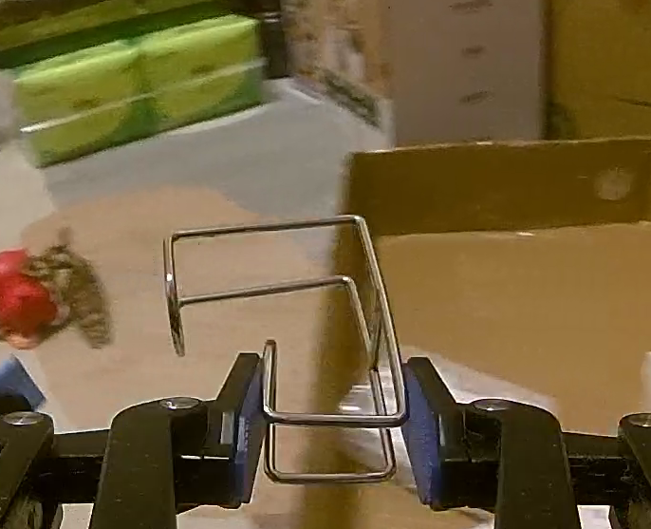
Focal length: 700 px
Judge whether pixel [71, 0] lies more than 0.36 m away from the camera.

Yes

Pixel [584, 369] is how far from the camera? Give it in m.

About 0.35 m.

Give me the depth of pixel [243, 177]. Give it in m.

0.60 m or so.

